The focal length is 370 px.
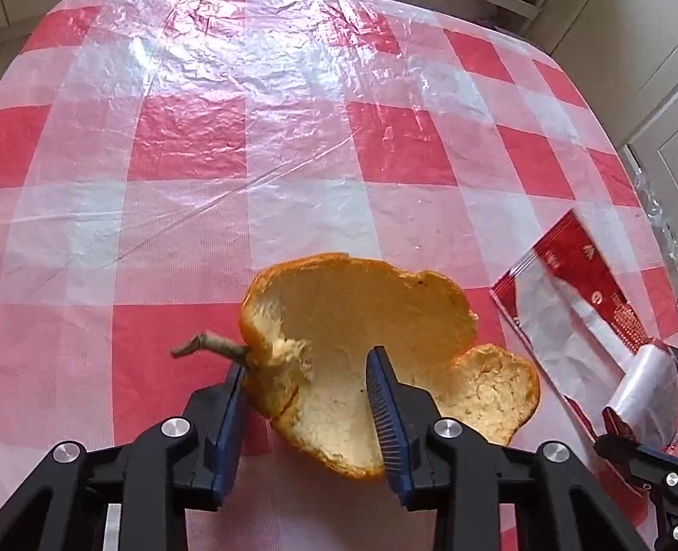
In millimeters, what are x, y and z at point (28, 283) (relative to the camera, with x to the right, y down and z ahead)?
(-122, 4, 109)

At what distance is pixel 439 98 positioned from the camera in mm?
216

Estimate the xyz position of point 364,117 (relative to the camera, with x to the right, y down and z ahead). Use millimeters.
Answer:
(15, -85, 189)

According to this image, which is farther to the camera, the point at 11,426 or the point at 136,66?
the point at 136,66

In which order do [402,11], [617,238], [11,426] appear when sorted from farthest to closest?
[402,11], [617,238], [11,426]

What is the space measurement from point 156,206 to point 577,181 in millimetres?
273

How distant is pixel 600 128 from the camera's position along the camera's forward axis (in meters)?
0.28

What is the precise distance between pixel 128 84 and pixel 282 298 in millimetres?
154

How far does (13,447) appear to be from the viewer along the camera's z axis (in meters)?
0.09

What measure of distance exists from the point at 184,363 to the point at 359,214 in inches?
3.75

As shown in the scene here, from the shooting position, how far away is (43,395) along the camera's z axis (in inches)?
3.83

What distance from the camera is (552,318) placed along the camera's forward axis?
0.531 ft

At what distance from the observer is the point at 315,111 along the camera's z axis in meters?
0.18

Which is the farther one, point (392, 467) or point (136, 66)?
point (136, 66)

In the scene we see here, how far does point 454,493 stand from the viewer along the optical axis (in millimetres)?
61

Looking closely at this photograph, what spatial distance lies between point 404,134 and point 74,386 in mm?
195

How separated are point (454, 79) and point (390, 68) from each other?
0.172ft

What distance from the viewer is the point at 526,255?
164mm

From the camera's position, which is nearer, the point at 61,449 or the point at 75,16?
the point at 61,449

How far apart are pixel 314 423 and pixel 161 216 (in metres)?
0.10

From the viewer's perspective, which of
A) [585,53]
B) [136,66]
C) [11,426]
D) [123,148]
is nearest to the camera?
[11,426]

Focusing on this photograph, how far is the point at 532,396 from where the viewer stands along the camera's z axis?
0.384 feet

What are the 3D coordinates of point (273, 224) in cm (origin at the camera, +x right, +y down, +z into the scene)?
(-2.7, -2.1, 15.0)
